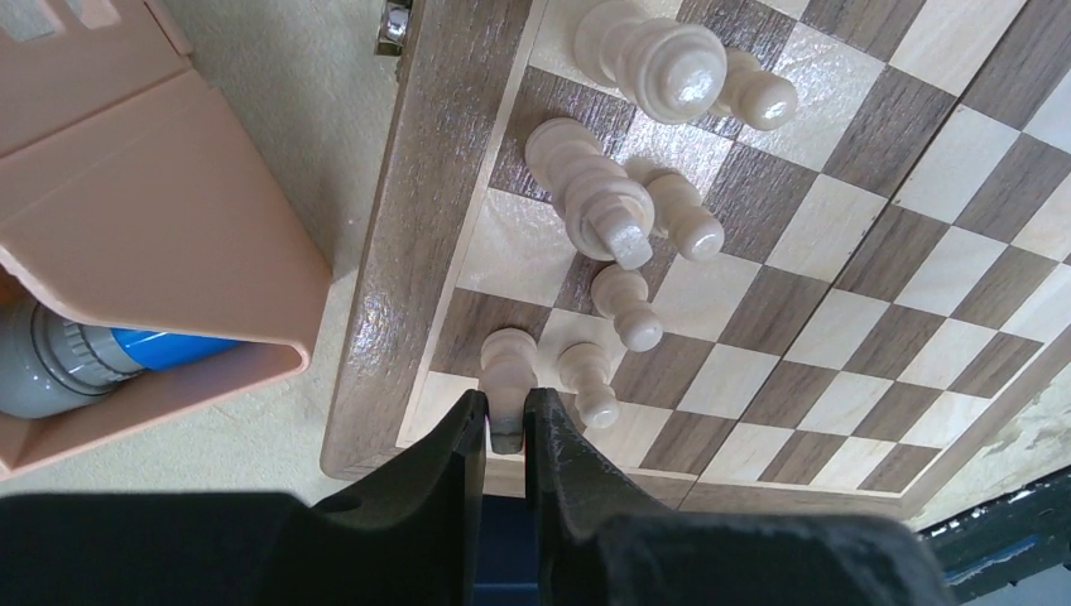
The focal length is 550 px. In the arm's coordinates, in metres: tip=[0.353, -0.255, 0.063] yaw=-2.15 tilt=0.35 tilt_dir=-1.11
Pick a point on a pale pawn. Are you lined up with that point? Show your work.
Pale pawn: pixel (508, 360)
Going straight down, the gripper lands at: (515, 399)
Gap right in the picture: about 0.000 m
Gap up in the picture: about 0.006 m
Picture right, in the arm's axes = (cos(yaw), sin(yaw)) = (cos(-2.15), sin(-2.15)) = (-0.547, -0.837)
Picture up, in the arm's axes = (-sin(yaw), cos(yaw)) = (0.837, -0.547)
Move = gap right * picture right + gap up * picture up = 0.000 * (-0.547, -0.837) + 0.006 * (0.837, -0.547) = (0.005, -0.003) m
New position = tip + move = (0.353, -0.255) + (0.005, -0.003) = (0.358, -0.258) m
Length of the move = sqrt(0.005^2 + (-0.003)^2) = 0.006 m
Lined up (within 0.02 m)? 0.006 < 0.02, so yes
